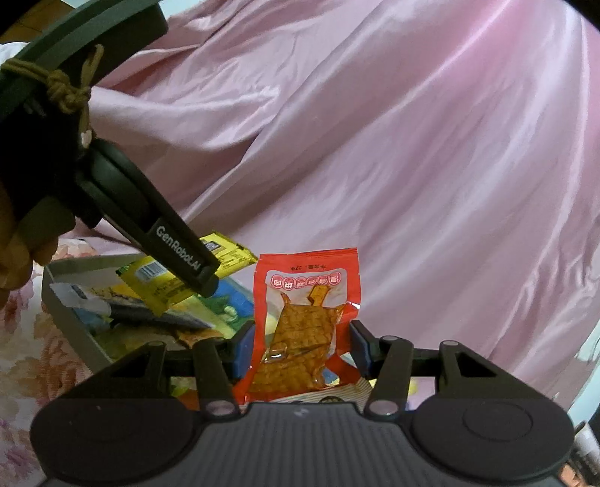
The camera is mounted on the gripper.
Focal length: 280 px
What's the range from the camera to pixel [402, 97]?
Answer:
around 42.2 cm
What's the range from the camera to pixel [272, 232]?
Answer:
around 43.9 cm
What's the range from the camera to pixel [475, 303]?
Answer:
around 39.1 cm
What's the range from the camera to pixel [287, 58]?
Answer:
around 39.6 cm
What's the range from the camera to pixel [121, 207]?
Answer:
around 8.7 cm
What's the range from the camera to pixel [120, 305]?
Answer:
around 17.6 cm
